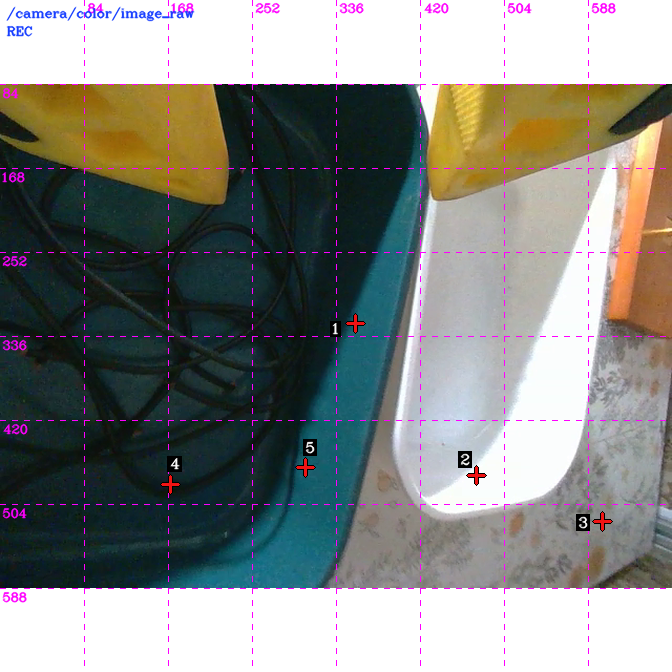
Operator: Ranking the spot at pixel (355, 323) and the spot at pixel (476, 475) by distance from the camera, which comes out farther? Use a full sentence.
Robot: When the spot at pixel (355, 323) and the spot at pixel (476, 475) are compared by camera distance, the farther is the spot at pixel (476, 475).
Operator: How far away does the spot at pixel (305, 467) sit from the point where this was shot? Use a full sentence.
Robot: In camera coordinates, the spot at pixel (305, 467) has a depth of 18.9 cm.
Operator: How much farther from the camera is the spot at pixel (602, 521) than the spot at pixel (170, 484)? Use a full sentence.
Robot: From the viewpoint, the spot at pixel (602, 521) is farther than the spot at pixel (170, 484) by approximately 24.8 cm.
